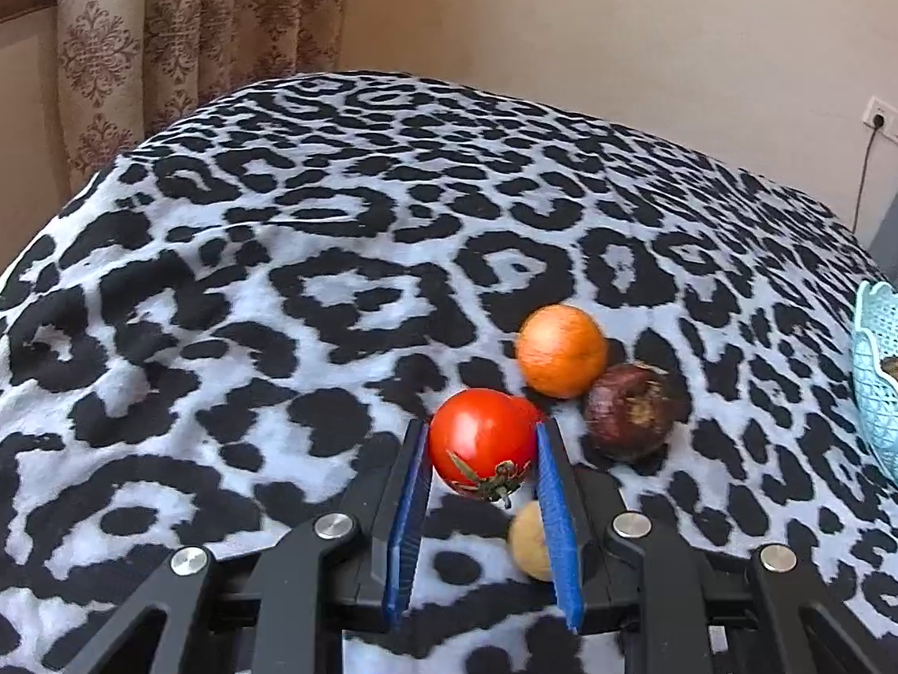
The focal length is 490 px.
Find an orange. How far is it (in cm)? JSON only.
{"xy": [561, 351], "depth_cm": 19.7}
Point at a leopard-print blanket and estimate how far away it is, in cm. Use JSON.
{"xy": [172, 302], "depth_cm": 19.2}
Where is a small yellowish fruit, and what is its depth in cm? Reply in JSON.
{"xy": [531, 539], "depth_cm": 14.2}
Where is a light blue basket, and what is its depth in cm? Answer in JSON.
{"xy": [883, 412], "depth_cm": 19.3}
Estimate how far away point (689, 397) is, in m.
0.230
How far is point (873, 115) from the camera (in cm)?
96.8
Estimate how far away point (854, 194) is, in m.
1.111
